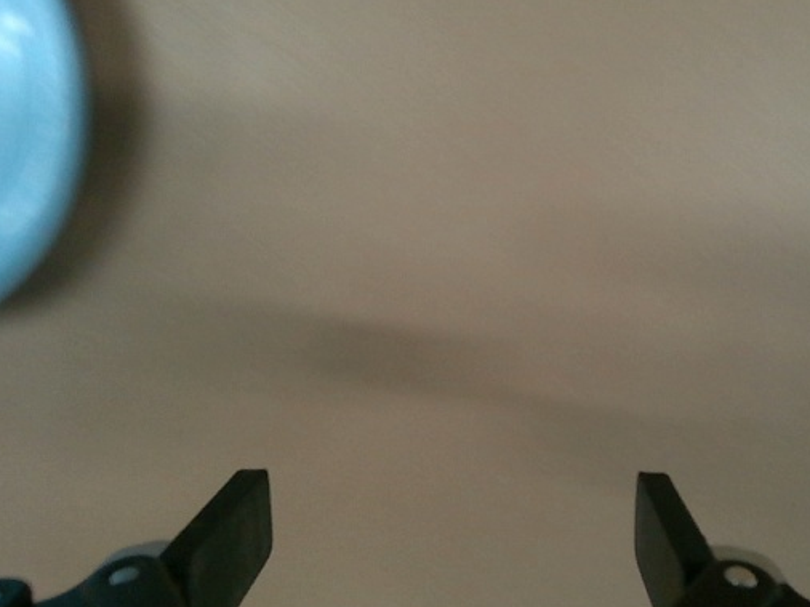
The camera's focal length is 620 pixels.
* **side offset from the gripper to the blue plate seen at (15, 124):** Left 0.172 meters
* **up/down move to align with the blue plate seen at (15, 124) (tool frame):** Up 0.112 meters
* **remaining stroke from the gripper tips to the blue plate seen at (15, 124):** 0.081 meters
